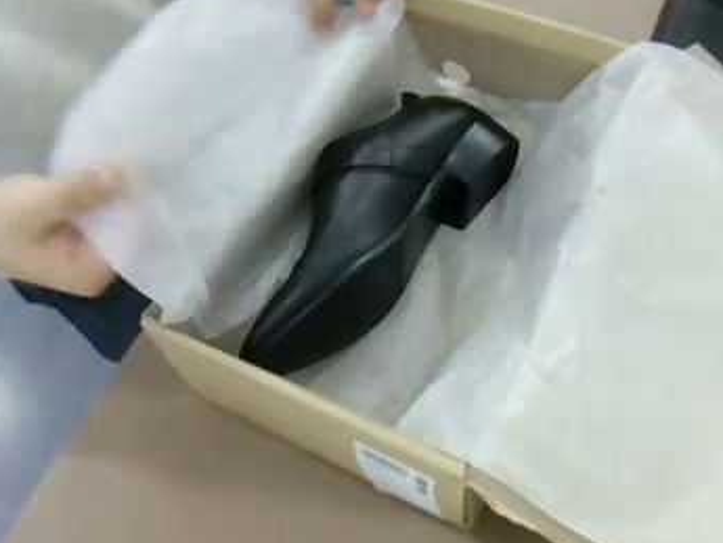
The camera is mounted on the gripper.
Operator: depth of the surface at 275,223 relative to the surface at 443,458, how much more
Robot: Seen from the camera, the surface at 275,223 lies further off than the surface at 443,458 by about 14.6 centimetres.
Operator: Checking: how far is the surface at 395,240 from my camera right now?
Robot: The surface at 395,240 lies at roughly 46.7 centimetres from the camera.
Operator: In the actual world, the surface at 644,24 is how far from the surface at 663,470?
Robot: Going straight from the surface at 644,24 to the surface at 663,470 covers 46.9 centimetres.
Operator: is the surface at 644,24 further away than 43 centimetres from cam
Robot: Yes.
